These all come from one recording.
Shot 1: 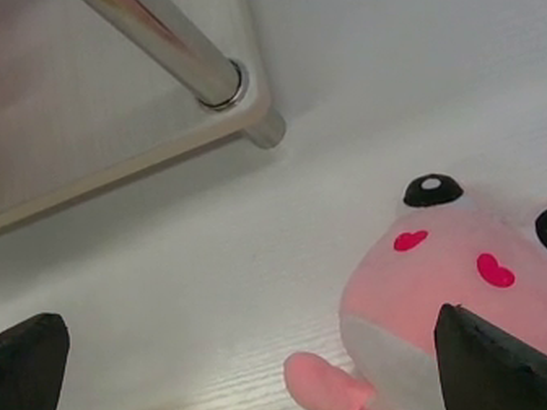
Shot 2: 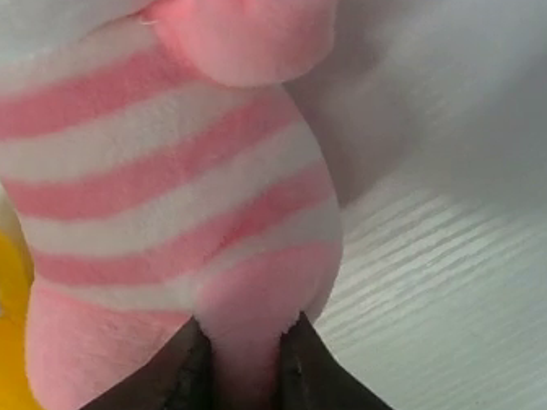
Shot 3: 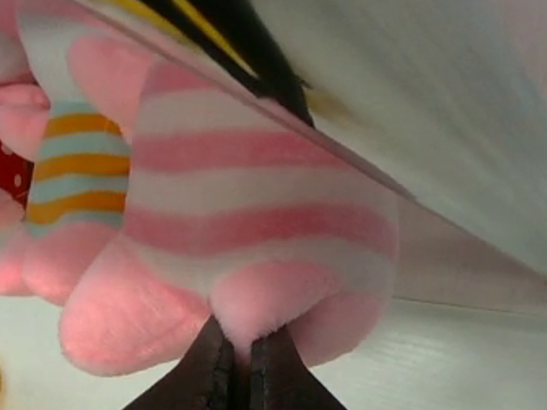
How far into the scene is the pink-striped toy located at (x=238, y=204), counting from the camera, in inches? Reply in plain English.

5.5 inches from the camera.

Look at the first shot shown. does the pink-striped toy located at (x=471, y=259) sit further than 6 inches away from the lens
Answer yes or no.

Yes

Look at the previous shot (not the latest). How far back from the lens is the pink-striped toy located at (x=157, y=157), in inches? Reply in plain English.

5.2 inches, roughly.

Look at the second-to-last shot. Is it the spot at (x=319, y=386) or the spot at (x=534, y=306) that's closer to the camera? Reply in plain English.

The closer one is the spot at (x=319, y=386).

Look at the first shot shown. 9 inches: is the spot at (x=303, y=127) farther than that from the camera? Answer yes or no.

Yes

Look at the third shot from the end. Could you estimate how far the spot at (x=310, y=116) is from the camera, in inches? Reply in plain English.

15.3 inches from the camera.

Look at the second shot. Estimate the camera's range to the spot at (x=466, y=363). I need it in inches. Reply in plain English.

About 7.7 inches from the camera.

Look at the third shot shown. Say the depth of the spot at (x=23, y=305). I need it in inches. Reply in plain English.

Estimated at 18.8 inches.

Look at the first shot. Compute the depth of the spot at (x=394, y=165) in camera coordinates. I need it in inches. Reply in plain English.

The camera is 14.3 inches from the spot at (x=394, y=165).

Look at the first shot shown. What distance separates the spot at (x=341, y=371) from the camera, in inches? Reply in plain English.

That's 11.5 inches.

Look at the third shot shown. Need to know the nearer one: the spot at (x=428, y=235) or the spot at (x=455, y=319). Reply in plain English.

The spot at (x=428, y=235).

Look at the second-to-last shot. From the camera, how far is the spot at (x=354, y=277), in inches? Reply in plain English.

That's 7.8 inches.

